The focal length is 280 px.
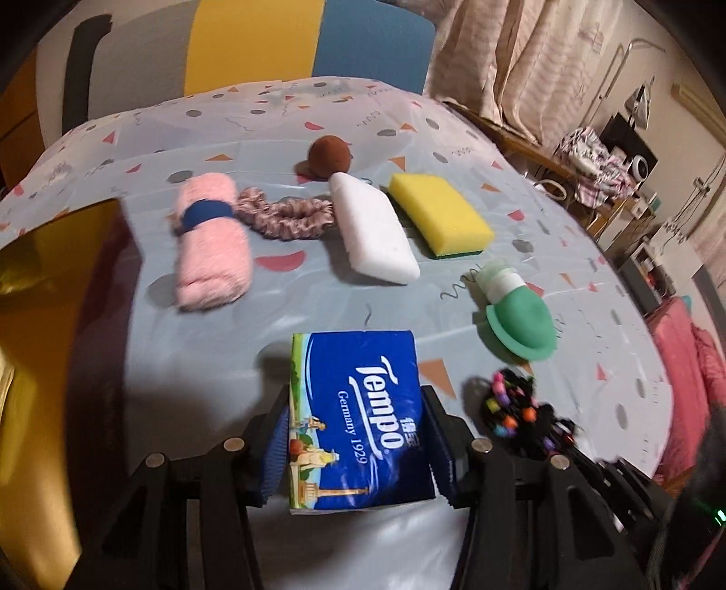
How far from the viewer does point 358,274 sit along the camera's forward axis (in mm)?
205

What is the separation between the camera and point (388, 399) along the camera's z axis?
10.1 cm

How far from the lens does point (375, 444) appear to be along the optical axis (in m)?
0.09

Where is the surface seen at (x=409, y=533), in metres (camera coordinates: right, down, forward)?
(0.027, 0.112, 0.111)

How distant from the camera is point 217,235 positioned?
0.15 metres

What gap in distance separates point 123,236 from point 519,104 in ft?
4.49

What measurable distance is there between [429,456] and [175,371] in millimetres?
136

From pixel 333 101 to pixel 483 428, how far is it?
0.57 m

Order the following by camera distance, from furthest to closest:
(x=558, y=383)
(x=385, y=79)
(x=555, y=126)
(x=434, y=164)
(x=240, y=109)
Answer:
1. (x=555, y=126)
2. (x=385, y=79)
3. (x=240, y=109)
4. (x=434, y=164)
5. (x=558, y=383)

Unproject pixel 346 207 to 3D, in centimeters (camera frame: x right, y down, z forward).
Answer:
(-0.8, -7.9, 19.1)

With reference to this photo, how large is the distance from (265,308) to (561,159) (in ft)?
5.70

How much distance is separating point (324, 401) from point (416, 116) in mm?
515

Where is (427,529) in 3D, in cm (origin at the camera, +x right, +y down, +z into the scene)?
(3.8, 11.3, 11.4)

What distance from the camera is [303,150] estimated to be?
1.011 feet

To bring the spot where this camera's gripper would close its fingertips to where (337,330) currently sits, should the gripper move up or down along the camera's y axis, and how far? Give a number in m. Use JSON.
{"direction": "up", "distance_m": 0.027}

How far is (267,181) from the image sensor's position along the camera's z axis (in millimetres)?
250

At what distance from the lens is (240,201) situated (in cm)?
19.7

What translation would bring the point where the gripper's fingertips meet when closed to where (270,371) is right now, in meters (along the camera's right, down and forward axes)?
(-0.048, -0.005, 0.017)

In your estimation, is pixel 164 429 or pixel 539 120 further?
pixel 539 120

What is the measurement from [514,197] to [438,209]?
0.24 metres

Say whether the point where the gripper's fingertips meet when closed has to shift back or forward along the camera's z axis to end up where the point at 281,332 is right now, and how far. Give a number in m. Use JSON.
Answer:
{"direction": "forward", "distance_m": 0.032}

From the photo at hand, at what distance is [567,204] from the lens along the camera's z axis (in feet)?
4.08

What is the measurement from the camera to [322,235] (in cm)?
21.7

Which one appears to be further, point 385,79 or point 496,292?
point 385,79

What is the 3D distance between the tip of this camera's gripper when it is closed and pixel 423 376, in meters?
0.06

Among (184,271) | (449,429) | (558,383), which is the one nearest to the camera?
(449,429)

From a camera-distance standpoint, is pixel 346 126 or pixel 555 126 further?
pixel 555 126
